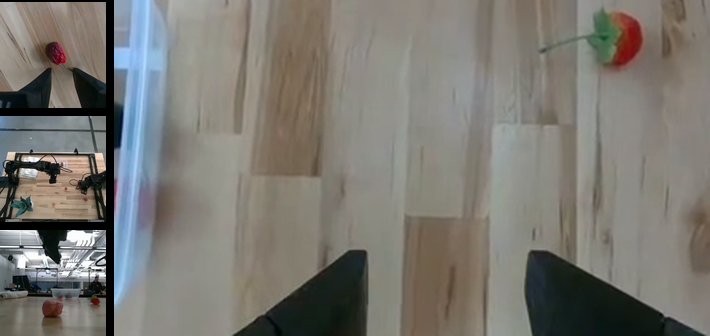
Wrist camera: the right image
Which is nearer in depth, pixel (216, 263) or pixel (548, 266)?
pixel (548, 266)
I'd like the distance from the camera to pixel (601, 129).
10.6 inches
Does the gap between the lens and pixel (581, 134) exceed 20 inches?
nope
